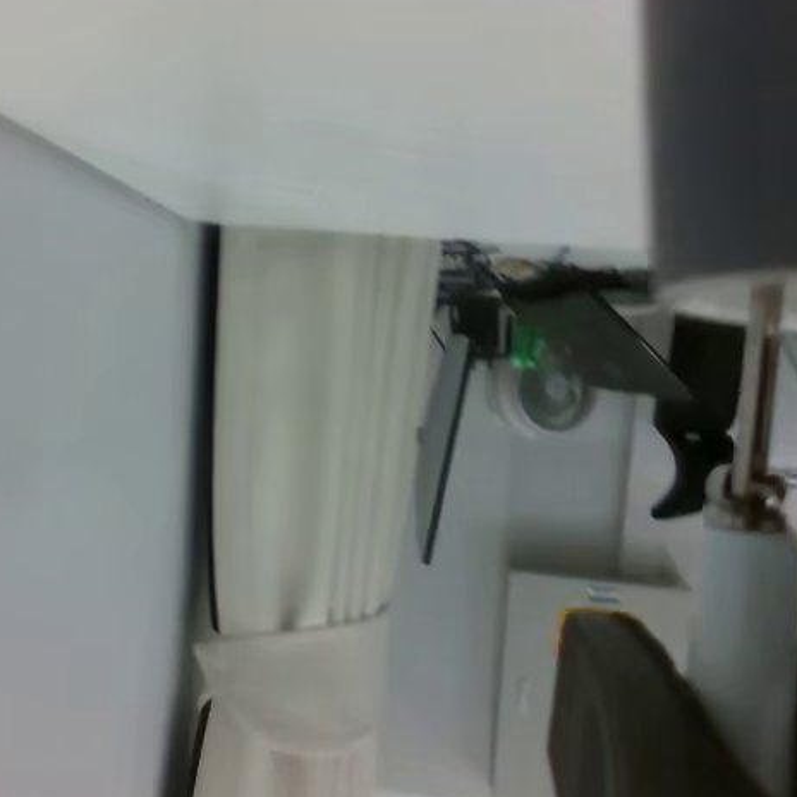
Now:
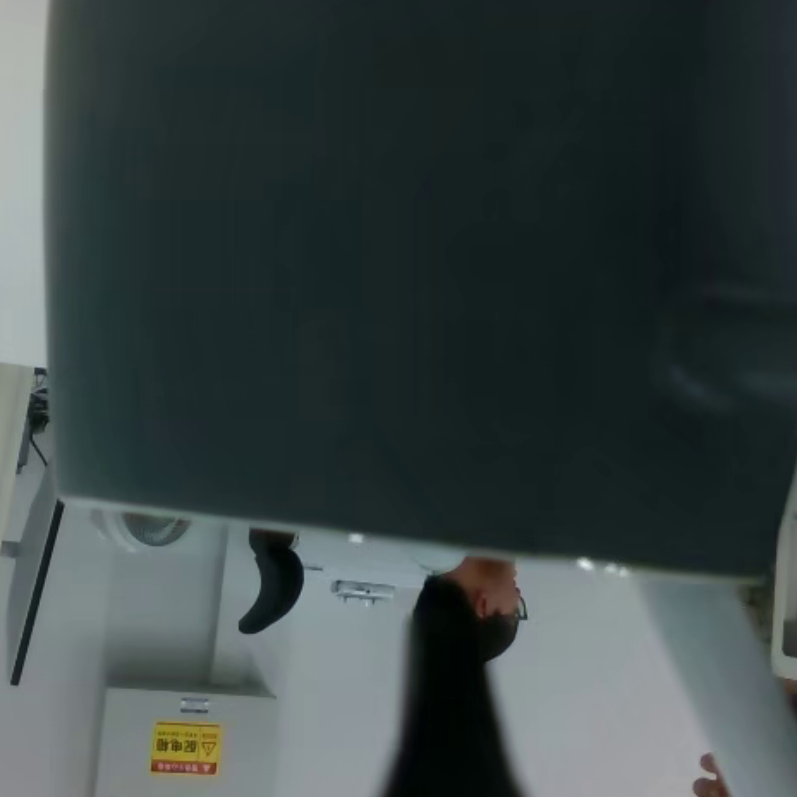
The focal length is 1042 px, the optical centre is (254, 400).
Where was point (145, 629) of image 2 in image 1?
[546, 517]
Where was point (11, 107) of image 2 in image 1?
out of view
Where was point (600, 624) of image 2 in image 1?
out of view
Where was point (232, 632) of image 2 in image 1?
[642, 521]
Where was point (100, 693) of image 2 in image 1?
[503, 579]
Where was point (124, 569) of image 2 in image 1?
[522, 456]
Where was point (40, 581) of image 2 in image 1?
[444, 466]
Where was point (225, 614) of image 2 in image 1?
[634, 502]
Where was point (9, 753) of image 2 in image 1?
[416, 631]
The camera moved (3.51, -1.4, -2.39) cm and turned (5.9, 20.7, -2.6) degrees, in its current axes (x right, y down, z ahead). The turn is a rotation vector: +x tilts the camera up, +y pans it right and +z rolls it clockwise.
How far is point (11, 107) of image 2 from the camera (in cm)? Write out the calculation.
Same point in image 1: out of view, so can't triangulate
Estimated depth ≈ 25.8 cm
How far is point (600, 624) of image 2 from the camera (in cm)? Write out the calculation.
Same point in image 1: out of view, so can't triangulate
Estimated depth ≈ 265.3 cm
